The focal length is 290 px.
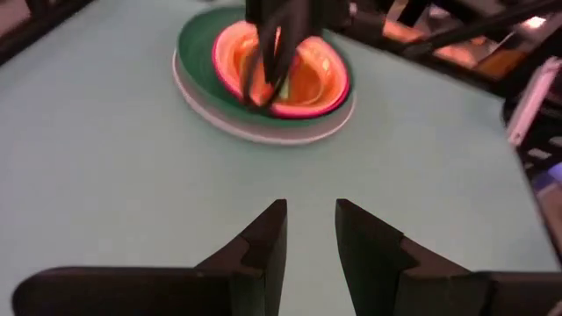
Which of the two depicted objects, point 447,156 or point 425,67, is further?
point 425,67

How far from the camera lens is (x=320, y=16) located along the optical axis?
25.4 centimetres

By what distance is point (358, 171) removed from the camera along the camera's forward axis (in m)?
0.367

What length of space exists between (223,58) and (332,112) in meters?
0.158

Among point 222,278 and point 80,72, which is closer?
point 222,278

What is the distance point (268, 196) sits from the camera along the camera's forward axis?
1.034 ft

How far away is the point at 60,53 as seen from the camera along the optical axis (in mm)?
350

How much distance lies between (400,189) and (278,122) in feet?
0.596

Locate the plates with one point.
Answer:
(309, 81)

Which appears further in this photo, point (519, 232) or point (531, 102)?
point (531, 102)

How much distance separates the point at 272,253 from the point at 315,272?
0.780ft

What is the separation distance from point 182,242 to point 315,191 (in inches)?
6.09

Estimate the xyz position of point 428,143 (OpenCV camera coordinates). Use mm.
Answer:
(221, -27, 432)

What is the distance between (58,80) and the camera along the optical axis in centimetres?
32.8

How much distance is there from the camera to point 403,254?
0.064m

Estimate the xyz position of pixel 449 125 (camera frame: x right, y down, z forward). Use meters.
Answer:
(0.275, -0.058, 0.470)

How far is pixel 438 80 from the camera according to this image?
535 mm

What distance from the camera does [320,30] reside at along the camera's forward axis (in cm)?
26.3
